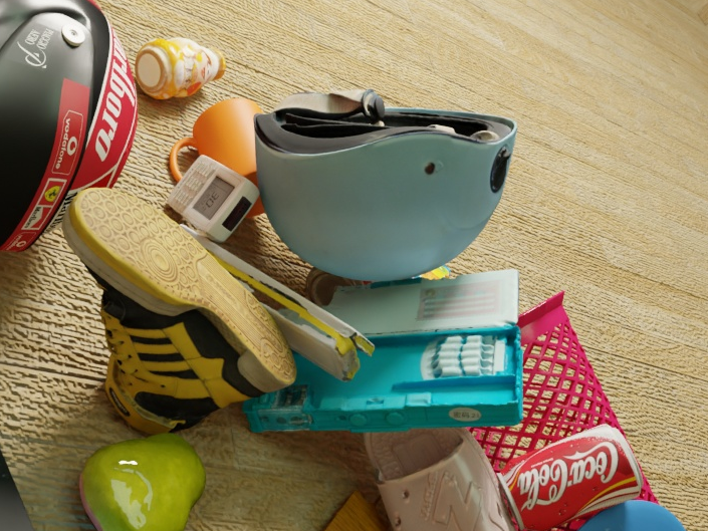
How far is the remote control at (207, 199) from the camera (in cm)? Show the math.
Edges: (181, 177), (243, 219)
Actual size parallel to the image plane ~ 6.9 cm
Size in pixels = sqrt((243 - 181)**2 + (219 - 177)**2) = 75 px
Focal length ~ 920 px
Distance = focal length * actual size / size in pixels = 920 * 6.9 / 75 = 84.6 cm
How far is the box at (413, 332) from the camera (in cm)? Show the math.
Edges: (243, 404), (522, 390)
Actual size parallel to the image plane ~ 24.4 cm
Size in pixels = sqrt((522 - 243)**2 + (404 - 390)**2) = 279 px
Distance = focal length * actual size / size in pixels = 920 * 24.4 / 279 = 80.5 cm
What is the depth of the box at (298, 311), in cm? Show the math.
Edges: (181, 226), (374, 348)
Actual size parallel to the image plane ~ 19.5 cm
Size in pixels = sqrt((374 - 181)**2 + (348 - 226)**2) = 228 px
Distance = focal length * actual size / size in pixels = 920 * 19.5 / 228 = 78.7 cm
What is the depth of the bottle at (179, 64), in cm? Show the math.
Edges: (134, 68), (225, 68)
Actual size parallel to the image plane ~ 9.9 cm
Size in pixels = 225 - 134 = 91 px
Distance = focal length * actual size / size in pixels = 920 * 9.9 / 91 = 100.1 cm
